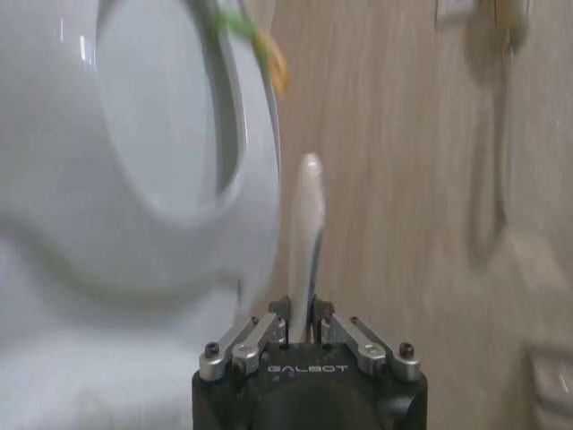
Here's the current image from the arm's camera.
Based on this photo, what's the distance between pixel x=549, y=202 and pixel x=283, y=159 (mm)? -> 646mm
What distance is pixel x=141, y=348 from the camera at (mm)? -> 344mm
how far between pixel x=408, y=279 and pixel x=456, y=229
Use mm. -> 125mm
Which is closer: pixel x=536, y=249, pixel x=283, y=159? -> pixel x=536, y=249
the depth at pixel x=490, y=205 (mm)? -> 586mm
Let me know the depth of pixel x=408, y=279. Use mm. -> 643mm
